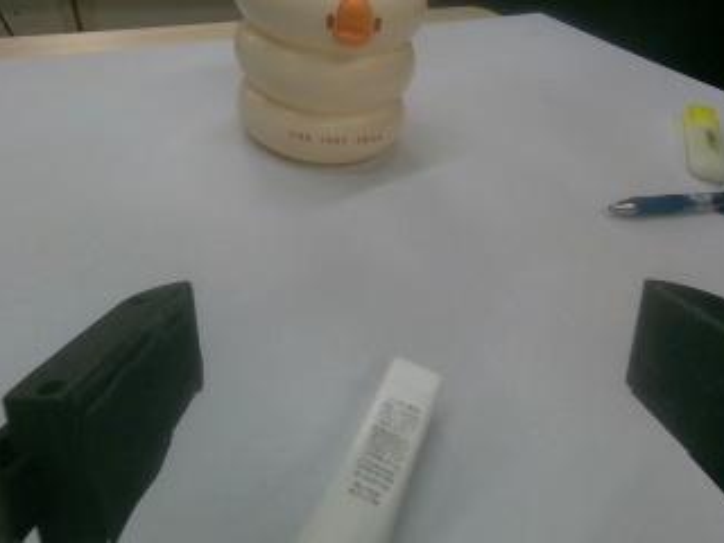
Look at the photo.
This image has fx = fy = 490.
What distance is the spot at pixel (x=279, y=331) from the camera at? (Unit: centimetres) 19.8
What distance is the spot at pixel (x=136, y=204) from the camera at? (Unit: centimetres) 24.4
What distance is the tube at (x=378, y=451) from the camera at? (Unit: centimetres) 15.8
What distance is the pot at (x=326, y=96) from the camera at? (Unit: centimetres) 25.2
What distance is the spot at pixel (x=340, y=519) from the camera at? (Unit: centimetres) 14.3
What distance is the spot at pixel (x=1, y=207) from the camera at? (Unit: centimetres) 23.0
